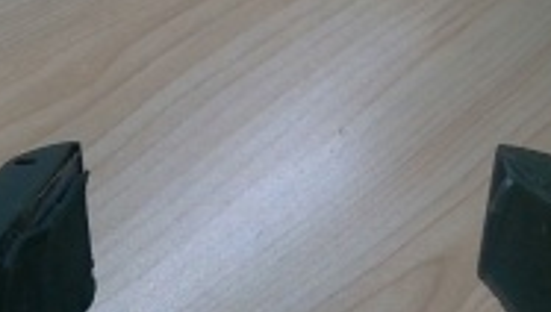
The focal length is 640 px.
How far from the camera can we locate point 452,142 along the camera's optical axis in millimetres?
224

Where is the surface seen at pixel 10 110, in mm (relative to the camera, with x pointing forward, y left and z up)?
(208, 88, 15)

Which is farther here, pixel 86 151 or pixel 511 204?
pixel 86 151

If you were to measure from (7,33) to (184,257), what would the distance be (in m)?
0.108

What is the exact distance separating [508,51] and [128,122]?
0.483ft

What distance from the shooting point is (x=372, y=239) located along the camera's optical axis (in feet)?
0.652

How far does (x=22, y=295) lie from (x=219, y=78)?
0.505 ft

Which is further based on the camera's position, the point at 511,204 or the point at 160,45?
the point at 160,45

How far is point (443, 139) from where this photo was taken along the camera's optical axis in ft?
0.737

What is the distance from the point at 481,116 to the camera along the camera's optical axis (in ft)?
0.763

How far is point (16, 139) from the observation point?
20.2 cm

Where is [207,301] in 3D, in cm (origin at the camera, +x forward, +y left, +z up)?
(18.1, 2.0, -4.2)

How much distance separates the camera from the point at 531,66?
25.0 centimetres

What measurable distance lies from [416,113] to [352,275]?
0.226 ft

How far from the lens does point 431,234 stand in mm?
203

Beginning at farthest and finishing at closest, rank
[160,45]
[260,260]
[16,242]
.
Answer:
1. [160,45]
2. [260,260]
3. [16,242]

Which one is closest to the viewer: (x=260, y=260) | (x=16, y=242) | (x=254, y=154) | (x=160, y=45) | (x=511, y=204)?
(x=16, y=242)

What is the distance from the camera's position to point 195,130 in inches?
8.37

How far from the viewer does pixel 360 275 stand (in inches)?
7.54

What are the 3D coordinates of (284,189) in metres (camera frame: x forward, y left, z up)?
(0.205, -0.003, -0.011)

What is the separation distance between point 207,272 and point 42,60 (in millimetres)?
98

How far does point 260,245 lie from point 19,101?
9.5 cm
